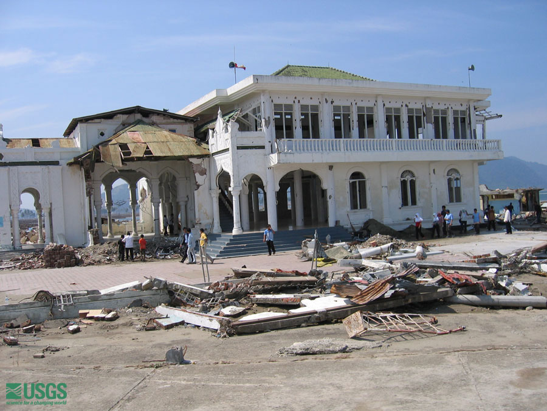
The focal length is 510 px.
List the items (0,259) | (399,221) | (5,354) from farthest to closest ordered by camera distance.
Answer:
(399,221)
(0,259)
(5,354)

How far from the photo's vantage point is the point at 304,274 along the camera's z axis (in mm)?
14445

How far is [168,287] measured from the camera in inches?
517

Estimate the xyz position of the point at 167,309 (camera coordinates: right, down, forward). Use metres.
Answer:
(-2.51, 2.44, 12.01)

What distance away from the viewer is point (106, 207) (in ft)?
113

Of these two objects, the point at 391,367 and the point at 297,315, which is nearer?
the point at 391,367

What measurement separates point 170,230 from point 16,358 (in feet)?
72.9

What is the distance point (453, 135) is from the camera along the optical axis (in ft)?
101

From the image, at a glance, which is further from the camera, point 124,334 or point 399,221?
point 399,221

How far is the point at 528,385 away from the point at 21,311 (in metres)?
10.5

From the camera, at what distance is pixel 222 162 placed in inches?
992

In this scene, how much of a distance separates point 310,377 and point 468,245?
16.1 m

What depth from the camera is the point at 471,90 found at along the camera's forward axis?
101 ft

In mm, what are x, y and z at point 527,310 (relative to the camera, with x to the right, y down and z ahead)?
(5496, 2277, 11008)

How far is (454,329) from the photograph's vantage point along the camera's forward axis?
31.6ft

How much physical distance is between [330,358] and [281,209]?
99.5 ft

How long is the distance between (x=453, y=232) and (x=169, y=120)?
56.7ft

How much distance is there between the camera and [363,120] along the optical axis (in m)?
29.8

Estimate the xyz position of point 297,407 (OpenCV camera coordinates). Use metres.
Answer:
(0.29, 2.47, 6.21)

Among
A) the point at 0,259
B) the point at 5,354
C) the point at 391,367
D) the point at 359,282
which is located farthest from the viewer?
the point at 0,259

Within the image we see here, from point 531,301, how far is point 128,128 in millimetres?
21923

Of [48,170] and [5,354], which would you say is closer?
[5,354]

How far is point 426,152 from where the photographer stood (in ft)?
94.0
